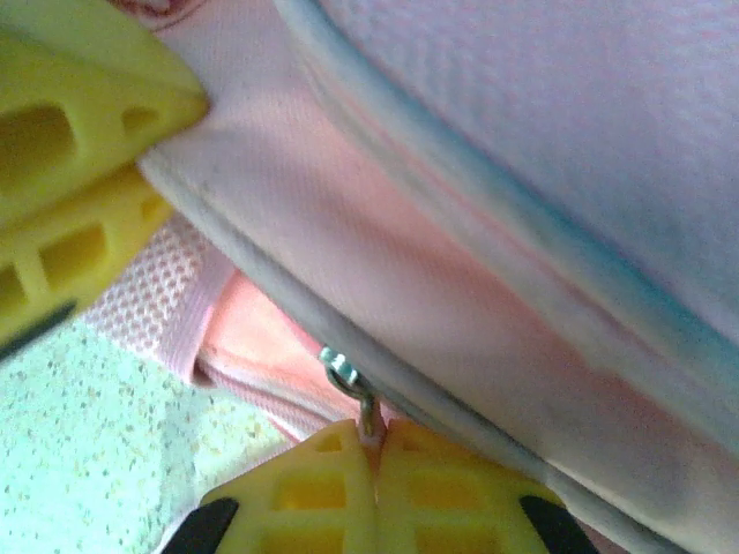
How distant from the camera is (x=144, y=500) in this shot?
17.6cm

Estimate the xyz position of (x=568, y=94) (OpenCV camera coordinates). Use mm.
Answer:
(30, -28, 68)

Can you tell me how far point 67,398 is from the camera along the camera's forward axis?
19.3 cm

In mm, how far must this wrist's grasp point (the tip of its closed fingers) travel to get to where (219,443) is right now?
101

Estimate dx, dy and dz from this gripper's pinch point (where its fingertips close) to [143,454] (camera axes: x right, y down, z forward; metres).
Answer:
(-0.092, 0.034, 0.086)

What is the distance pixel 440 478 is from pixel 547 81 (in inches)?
2.50

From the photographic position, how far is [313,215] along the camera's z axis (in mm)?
70

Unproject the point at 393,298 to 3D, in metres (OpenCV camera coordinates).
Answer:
(0.004, 0.003, 0.073)

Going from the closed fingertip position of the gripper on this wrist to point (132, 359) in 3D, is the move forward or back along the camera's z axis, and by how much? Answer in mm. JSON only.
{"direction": "forward", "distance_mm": 94}

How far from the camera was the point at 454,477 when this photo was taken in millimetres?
71

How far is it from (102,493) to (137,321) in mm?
120

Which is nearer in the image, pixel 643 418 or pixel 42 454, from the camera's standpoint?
pixel 643 418

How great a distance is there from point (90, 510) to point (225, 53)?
190 mm

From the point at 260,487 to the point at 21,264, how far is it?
4.5 centimetres

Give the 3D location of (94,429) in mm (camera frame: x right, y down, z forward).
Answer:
(-116, 62, 187)

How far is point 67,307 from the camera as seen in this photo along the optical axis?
0.075 meters

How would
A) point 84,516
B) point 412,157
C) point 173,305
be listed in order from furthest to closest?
point 84,516
point 173,305
point 412,157

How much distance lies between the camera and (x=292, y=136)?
0.240 ft

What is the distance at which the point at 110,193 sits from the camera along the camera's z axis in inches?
2.61

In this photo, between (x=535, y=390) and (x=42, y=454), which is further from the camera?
(x=42, y=454)

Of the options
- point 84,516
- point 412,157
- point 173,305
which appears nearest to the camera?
point 412,157

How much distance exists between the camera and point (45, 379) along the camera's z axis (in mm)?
197

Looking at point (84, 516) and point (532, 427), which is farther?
point (84, 516)

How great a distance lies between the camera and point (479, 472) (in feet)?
0.230

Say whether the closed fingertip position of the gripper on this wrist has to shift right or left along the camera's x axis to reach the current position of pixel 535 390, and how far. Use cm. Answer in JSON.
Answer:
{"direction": "right", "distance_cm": 2.5}
